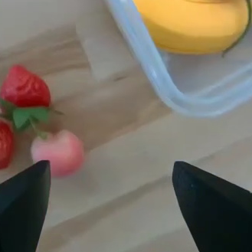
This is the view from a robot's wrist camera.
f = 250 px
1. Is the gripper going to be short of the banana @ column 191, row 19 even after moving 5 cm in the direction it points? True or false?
True.
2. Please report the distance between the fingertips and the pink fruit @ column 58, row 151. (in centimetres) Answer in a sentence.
The gap between the jaw tips and the pink fruit @ column 58, row 151 is about 5.7 cm.
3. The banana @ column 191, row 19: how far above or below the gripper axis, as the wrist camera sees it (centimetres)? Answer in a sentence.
Measured in the wrist cam image, the banana @ column 191, row 19's vertical distance from the end effector's aim line is 6.7 cm up.
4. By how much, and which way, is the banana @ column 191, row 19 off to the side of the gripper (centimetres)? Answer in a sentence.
The left-right offset of the banana @ column 191, row 19 with respect to the end effector is 5.4 cm right.
